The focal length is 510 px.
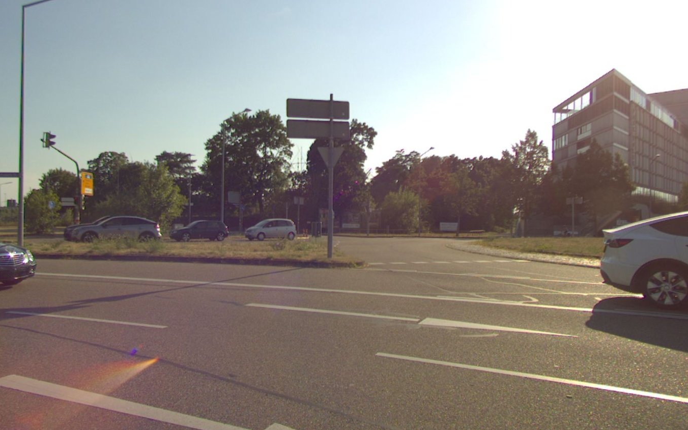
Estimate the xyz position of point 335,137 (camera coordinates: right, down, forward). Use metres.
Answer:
(-0.28, -2.34, 15.74)

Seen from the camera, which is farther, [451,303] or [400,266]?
[400,266]

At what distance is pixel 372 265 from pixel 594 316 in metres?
9.11

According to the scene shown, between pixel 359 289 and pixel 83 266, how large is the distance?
926 centimetres

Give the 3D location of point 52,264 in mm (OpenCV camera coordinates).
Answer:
(-9301, 1549, 15464)

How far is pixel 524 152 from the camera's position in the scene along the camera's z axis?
65.1m

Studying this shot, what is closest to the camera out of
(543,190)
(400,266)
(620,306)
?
(620,306)

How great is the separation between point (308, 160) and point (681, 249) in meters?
70.4

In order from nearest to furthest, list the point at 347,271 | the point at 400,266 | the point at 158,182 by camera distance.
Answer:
the point at 347,271, the point at 400,266, the point at 158,182

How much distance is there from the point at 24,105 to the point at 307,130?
40.5 ft

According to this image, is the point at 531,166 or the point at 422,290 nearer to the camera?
the point at 422,290

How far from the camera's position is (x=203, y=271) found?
46.7 feet

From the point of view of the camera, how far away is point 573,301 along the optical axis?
969 centimetres

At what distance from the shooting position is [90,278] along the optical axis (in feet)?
41.1

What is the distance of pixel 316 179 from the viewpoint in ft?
239

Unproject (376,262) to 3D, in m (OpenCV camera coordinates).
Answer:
(1.15, 1.67, 18.67)

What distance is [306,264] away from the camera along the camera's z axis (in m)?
14.8

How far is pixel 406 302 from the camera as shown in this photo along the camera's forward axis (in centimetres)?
950

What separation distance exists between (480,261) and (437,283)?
24.4 ft

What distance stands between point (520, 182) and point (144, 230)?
166 feet

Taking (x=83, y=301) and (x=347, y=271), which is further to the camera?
(x=347, y=271)

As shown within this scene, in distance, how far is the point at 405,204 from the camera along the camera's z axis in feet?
262

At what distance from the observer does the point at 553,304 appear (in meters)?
9.38
